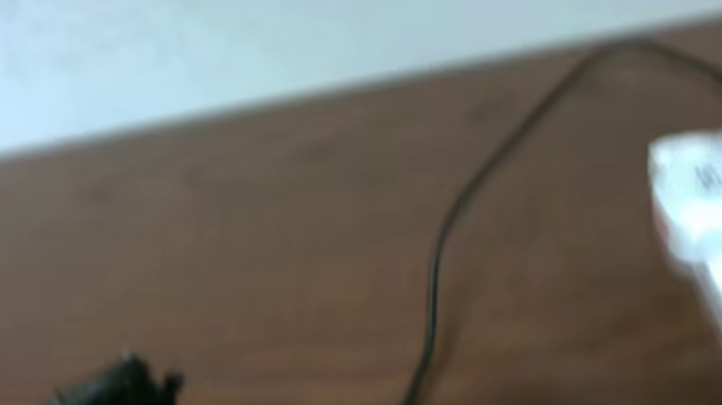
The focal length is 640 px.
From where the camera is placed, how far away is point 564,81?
498 millimetres

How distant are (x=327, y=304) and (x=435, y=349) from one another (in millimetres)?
79

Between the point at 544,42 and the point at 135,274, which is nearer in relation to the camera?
the point at 135,274

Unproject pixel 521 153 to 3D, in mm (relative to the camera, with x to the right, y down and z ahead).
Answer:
(115, -35, 440)

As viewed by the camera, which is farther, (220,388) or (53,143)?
(53,143)

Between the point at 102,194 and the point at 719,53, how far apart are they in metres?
0.520

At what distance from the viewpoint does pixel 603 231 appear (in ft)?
1.176

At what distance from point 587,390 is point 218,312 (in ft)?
0.745

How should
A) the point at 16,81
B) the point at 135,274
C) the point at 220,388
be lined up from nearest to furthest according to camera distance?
the point at 220,388 < the point at 135,274 < the point at 16,81

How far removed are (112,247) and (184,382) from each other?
0.170 metres

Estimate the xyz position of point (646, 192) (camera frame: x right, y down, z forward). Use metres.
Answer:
(0.176, -0.006, 0.371)

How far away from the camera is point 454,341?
13.12 inches

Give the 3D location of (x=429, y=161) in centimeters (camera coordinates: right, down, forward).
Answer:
(5.2, -3.1, 46.7)

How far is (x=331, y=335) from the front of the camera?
1.194 feet

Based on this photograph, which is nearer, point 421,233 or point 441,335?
point 441,335

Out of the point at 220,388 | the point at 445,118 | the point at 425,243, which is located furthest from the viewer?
the point at 445,118

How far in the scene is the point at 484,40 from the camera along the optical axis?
0.559 metres

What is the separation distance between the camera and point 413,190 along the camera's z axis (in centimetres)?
44.5

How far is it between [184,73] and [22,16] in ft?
0.468

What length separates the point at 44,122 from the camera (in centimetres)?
66.5

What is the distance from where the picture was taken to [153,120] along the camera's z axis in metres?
0.649

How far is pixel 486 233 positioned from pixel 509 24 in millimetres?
245

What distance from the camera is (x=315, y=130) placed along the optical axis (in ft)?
1.814
